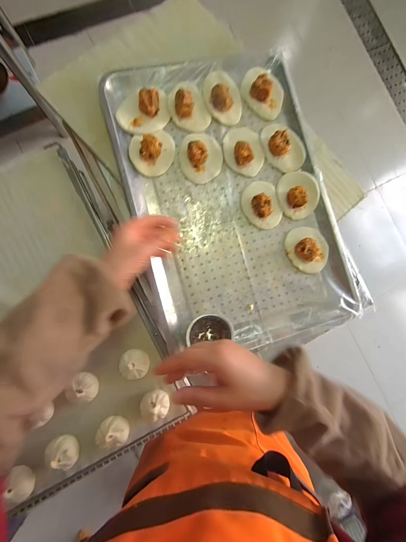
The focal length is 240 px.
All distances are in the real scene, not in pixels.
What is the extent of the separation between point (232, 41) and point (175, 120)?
0.225 meters

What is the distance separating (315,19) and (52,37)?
59.99 inches

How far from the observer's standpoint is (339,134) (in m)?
1.660

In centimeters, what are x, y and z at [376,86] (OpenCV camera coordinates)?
(102.7, -109.1, 139.8)

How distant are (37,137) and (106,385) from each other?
1.301 m

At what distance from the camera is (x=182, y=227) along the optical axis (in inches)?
18.14

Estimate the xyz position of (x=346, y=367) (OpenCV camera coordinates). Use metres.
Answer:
(0.789, 0.532, 1.299)

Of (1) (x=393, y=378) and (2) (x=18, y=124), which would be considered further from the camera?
(1) (x=393, y=378)

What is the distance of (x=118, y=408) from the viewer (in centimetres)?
46.1

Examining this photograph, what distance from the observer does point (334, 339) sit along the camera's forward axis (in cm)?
134.2

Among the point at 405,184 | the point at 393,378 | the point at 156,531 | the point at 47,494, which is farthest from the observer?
the point at 393,378

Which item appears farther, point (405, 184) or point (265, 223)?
point (405, 184)

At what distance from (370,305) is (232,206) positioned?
450 mm

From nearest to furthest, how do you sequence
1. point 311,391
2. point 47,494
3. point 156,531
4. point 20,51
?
point 156,531, point 311,391, point 47,494, point 20,51

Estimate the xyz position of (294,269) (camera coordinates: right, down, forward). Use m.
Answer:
(0.190, -0.004, 0.488)

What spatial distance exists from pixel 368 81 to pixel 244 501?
6.732 ft

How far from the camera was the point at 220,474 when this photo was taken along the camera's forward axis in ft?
0.805

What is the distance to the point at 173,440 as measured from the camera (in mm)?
516

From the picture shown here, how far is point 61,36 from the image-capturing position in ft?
3.919

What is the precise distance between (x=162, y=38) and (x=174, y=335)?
1.901 feet

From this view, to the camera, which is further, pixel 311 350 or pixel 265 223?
pixel 311 350

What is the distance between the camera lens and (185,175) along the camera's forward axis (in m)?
0.466

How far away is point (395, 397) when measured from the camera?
5.057 ft
